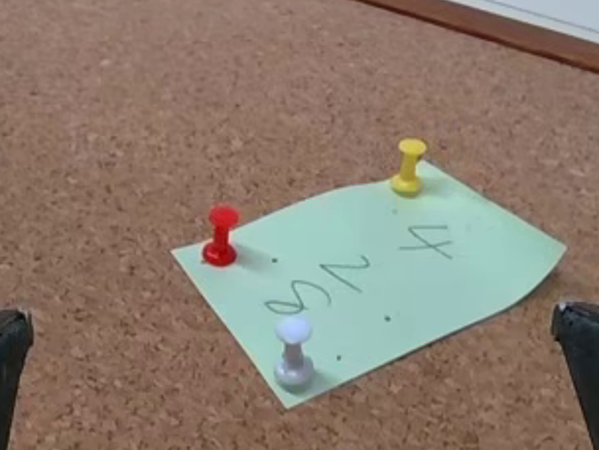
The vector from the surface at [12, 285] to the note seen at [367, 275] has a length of 78 mm.
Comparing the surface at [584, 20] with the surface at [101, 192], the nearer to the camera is the surface at [101, 192].
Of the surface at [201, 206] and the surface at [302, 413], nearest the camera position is the surface at [302, 413].
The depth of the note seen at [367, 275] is 174 mm.
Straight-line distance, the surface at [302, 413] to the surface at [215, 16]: 173 mm.
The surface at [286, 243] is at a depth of 180 mm.
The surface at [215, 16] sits 276 mm from the camera.
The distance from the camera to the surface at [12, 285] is 162 mm.
